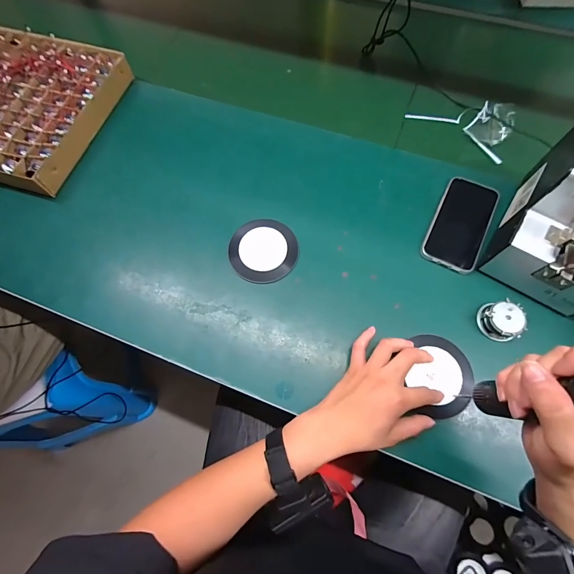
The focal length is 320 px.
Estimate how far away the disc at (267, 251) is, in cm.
46.0
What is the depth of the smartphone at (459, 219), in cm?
46.0
